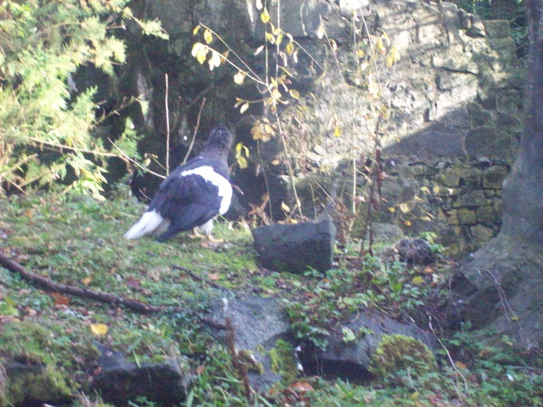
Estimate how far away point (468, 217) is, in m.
11.445
